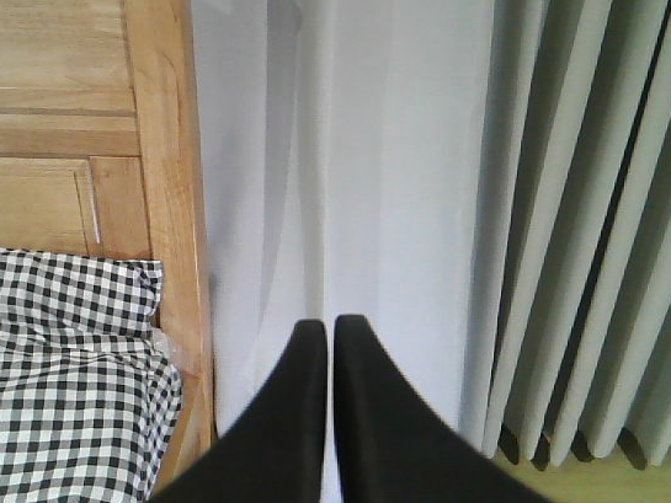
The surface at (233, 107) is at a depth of 0.852 m.
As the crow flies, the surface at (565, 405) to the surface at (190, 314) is 0.760 m.
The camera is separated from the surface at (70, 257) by 0.799 m.
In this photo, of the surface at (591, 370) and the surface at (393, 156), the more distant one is the surface at (591, 370).
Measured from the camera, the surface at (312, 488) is 0.068 m away.
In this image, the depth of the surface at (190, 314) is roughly 0.855 m.
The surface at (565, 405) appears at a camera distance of 1.207 m.
